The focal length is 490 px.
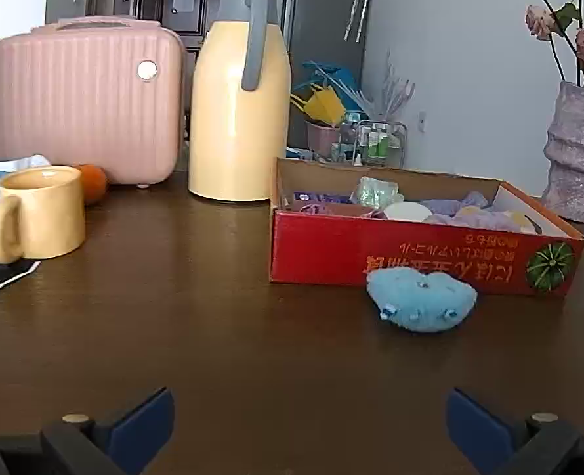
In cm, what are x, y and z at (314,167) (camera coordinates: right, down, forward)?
(3.0, -9.2, 64.8)

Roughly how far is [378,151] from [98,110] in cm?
172.0

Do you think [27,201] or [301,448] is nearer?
[301,448]

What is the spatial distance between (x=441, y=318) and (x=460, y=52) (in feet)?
5.448

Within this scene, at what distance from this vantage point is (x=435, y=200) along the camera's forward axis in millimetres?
629

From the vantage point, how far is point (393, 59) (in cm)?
255.3

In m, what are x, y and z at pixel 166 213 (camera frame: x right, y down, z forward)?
(-0.161, -0.032, 0.619)

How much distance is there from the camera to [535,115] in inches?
49.60

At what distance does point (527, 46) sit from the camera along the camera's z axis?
127.2 cm

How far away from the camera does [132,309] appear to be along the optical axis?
39.6cm

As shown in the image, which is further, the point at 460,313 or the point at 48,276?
the point at 48,276

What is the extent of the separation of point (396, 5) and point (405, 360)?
258.7 cm

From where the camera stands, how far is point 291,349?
360 mm

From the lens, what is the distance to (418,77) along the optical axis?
217.9 cm

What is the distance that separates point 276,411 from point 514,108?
4.545ft

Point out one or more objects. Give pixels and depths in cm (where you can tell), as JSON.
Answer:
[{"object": "red box", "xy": [424, 262]}, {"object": "blue plush", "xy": [422, 303], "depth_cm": 38.2}]

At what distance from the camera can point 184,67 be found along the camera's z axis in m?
0.669

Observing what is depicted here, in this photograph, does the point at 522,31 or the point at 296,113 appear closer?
the point at 522,31
